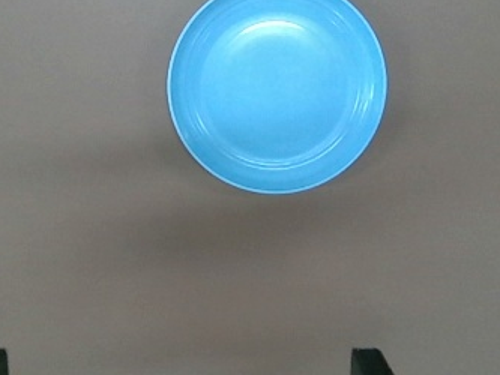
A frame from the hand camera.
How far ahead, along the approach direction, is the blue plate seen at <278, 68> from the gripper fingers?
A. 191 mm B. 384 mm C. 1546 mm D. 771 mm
B.

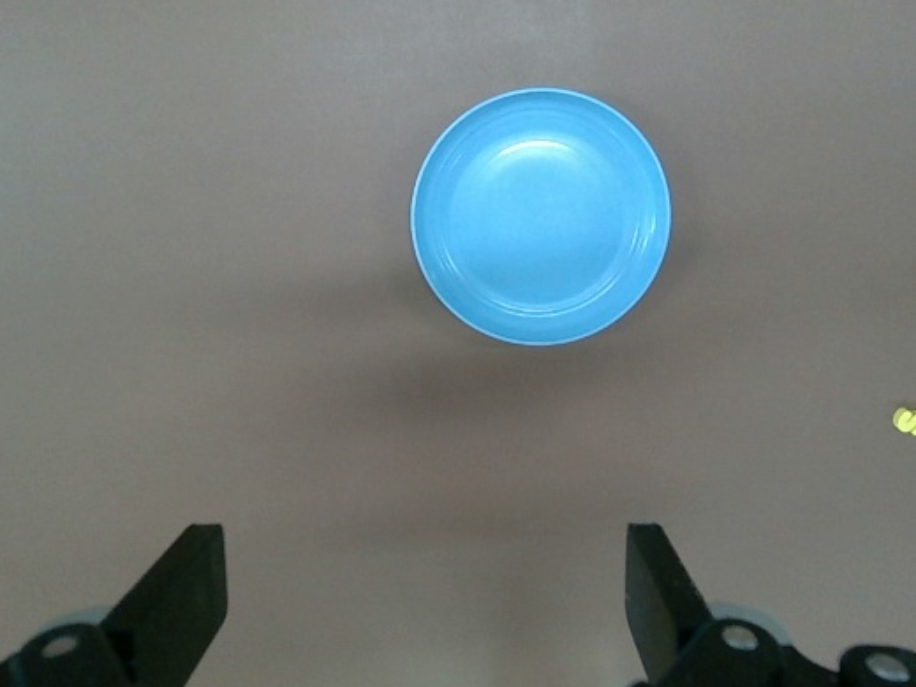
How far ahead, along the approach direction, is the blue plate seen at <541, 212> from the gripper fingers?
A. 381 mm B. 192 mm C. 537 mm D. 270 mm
A.

